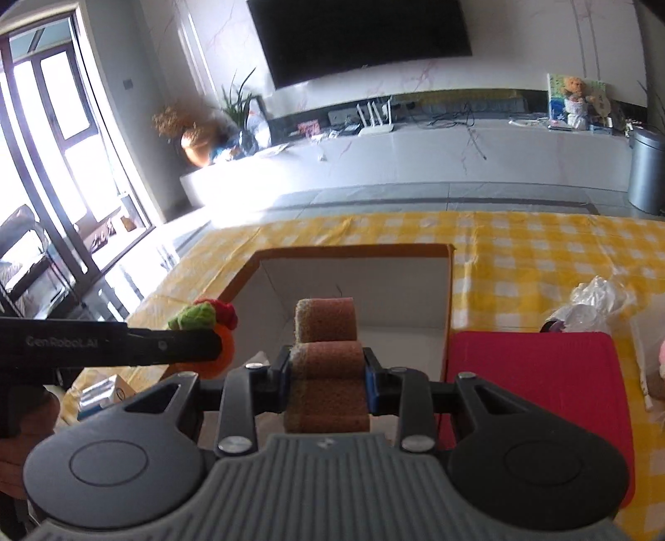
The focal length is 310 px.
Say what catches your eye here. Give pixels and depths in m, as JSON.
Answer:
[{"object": "crocheted fruit", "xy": [204, 316], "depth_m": 0.177}, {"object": "box", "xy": [353, 250], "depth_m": 0.303}, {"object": "red lid", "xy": [536, 375], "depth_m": 0.144}, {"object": "brown ridged plush toy", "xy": [326, 354], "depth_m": 0.117}]

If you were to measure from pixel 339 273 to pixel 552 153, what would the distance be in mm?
1583

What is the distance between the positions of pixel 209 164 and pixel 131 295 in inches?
45.00

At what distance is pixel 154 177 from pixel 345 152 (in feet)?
5.38

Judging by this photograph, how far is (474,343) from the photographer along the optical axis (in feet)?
0.57

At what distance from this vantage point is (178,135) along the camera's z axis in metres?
2.06

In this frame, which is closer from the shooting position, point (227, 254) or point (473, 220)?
point (473, 220)

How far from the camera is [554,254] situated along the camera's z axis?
36.8cm

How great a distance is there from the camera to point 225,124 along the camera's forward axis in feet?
6.81

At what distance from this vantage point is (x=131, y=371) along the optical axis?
417mm

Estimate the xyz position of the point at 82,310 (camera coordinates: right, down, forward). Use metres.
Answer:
(-1.772, 0.218, 1.712)

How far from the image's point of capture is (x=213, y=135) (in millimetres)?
2073

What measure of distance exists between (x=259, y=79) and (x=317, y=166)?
78.1cm

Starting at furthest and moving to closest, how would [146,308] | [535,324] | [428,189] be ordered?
[428,189]
[146,308]
[535,324]

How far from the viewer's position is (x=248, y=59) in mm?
1676

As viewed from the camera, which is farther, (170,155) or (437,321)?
(170,155)

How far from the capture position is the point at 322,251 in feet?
1.04

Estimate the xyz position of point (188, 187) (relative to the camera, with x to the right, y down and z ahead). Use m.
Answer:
(-1.149, -0.755, 2.294)
